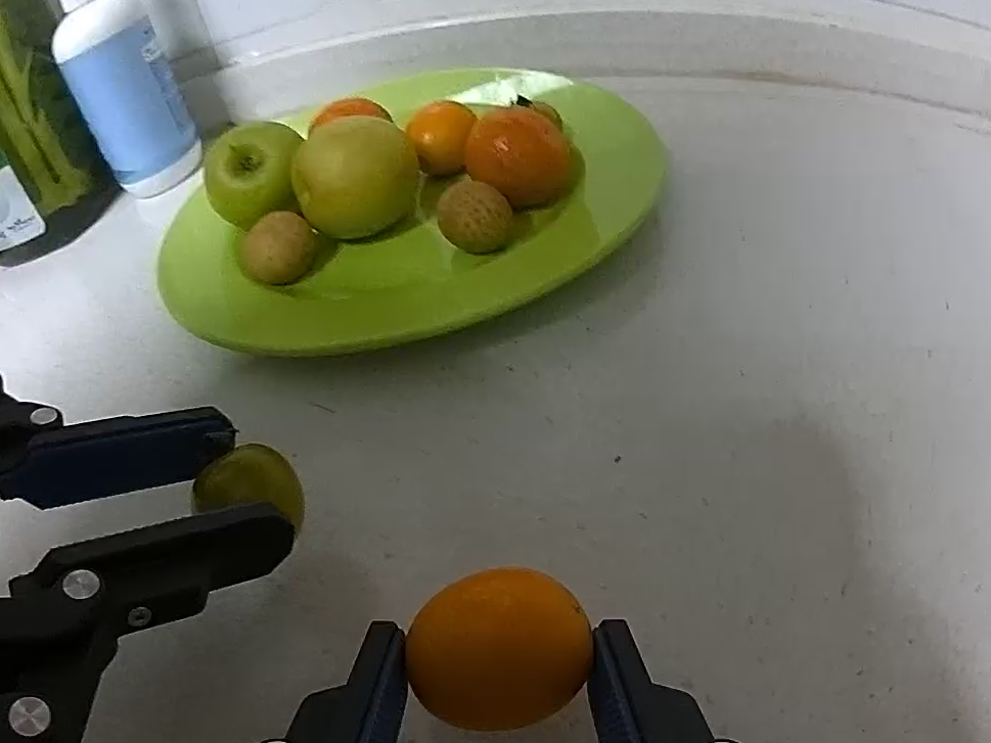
Operator: For the log: distance between the orange at pixel [501, 643] and the green dish soap bottle at pixel [30, 149]? Give it in cm.
Robot: Around 38.4 centimeters, point to point.
Operator: Say the depth of the orange at pixel [501, 643]. Give it in cm.
Robot: It's 10.5 centimeters away.
Operator: If I'm looking through this camera, how far away is the lime green plate at pixel [394, 288]? Give it in cm.
Robot: 21.1 centimeters from the camera.
Operator: For a two-finger grasp, how wide is the orange at pixel [501, 643]? Give it in cm.
Robot: My estimate is 3.4 centimeters.
Operator: Could you estimate how far the green dish soap bottle at pixel [30, 149] is from the camera? Give it in cm.
Robot: Approximately 26.2 centimeters.
